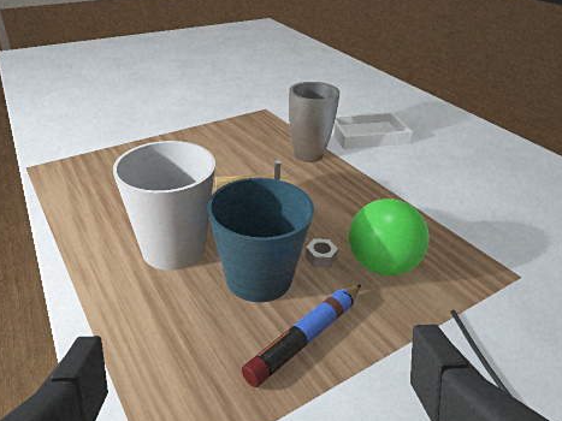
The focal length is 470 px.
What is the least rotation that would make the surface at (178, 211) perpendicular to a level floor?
8°.

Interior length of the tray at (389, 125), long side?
3.3 inches.

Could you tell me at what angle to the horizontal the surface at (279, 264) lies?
81°.

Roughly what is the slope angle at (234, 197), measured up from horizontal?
80°.

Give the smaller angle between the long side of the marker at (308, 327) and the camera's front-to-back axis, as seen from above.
41°.

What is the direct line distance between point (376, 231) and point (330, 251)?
2.2 inches.

